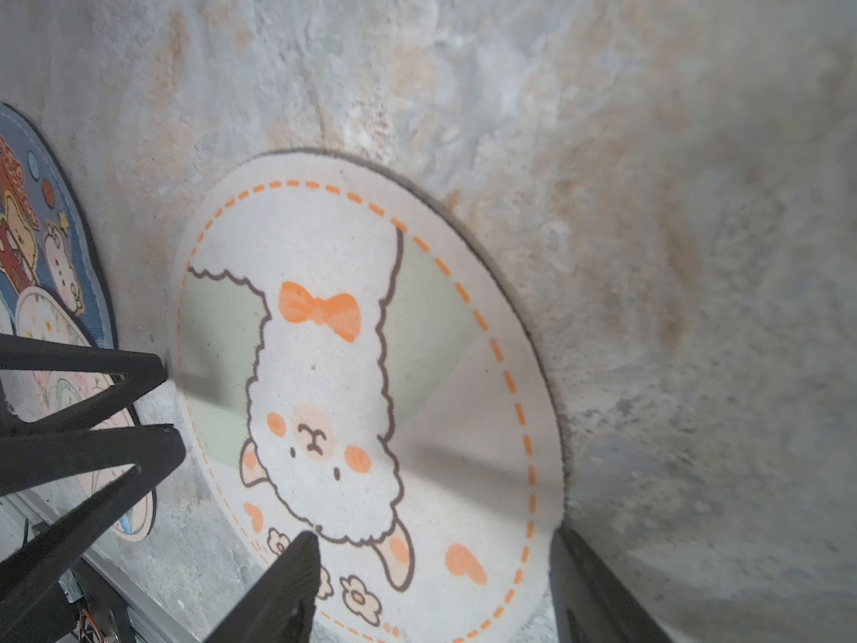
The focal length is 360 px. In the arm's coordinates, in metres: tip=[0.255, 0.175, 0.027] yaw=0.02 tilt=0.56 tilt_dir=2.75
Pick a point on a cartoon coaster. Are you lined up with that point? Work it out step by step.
Cartoon coaster: at (33, 229)
Spot straight below the gripper: (463, 505)
Offset right in the image ≈ -0.296 m
Offset up in the image ≈ 0.076 m
Image right, in the arm's axes = (cos(yaw), sin(yaw)) = (cos(0.02), sin(0.02)) = (1.000, 0.020)
Image up, in the arm's axes = (-sin(yaw), cos(yaw)) = (-0.020, 1.000)
Move = offset right × image right + offset up × image up = -0.296 × (1.000, 0.020) + 0.076 × (-0.020, 1.000) = (-0.298, 0.070) m
Goal = tip + move = (0.255, 0.175) + (-0.298, 0.070) = (-0.043, 0.245) m
Length of the move = √((-0.298)² + 0.070²) = 0.306 m
Lined up (within 0.02 m)? 0.306 ≥ 0.02, so no
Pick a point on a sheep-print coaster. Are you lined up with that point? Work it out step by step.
Sheep-print coaster: at (369, 418)
Spot straight below the gripper: (463, 505)
Offset right in the image ≈ -0.034 m
Offset up in the image ≈ 0.019 m
Image right, in the arm's axes = (cos(yaw), sin(yaw)) = (cos(0.02), sin(0.02)) = (1.000, 0.020)
Image up, in the arm's axes = (-sin(yaw), cos(yaw)) = (-0.020, 1.000)
Move = offset right × image right + offset up × image up = -0.034 × (1.000, 0.020) + 0.019 × (-0.020, 1.000) = (-0.034, 0.018) m
Goal = tip + move = (0.255, 0.175) + (-0.034, 0.018) = (0.221, 0.193) m
Length of the move = √((-0.034)² + 0.018²) = 0.038 m
Lined up (within 0.02 m)? 0.038 ≥ 0.02, so no
